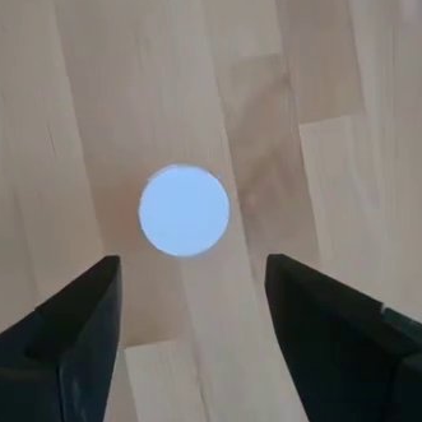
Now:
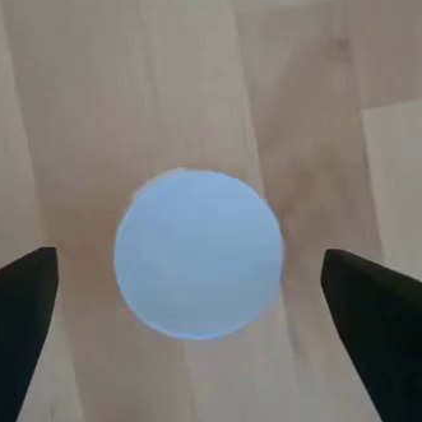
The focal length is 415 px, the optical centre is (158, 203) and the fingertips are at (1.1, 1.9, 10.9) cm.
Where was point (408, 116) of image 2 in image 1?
[330, 129]
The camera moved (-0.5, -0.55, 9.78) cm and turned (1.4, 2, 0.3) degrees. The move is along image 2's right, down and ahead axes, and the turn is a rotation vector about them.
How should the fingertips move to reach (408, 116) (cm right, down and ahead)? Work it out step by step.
Same point in image 1: (330, 129)
Lens distortion: small
Corrected for the turn = (330, 129) rotated by (-1.4, -2, -0.3) degrees = (312, 140)
Parallax in x = 312 - 408 = -96 px
Pixels from centre = 312 - 158 = 154 px
Depth = (focal length * move right - pixels from centre * move ahead) / parallax = (415 * (-0.5) - 154 * 9.78) / (-96) = (-207.5 - 1506.12) / (-96) = -1713.62 / (-96) = 17.9 cm
Right of the camera = (x - centre x) * depth / focal length = (408 - 158) * 17.9 / 415 = 10.8 cm
Down from the camera = (y - centre y) * depth / focal length = (116 - 203) * 17.9 / 415 = -3.8 cm
Offset = (right, down, depth) - fingertips = (10.8, -3.8, 17.9) - (1.1, 1.9, 10.9) = (9.7, -5.7, 7.0) cm
Between the fingers? no
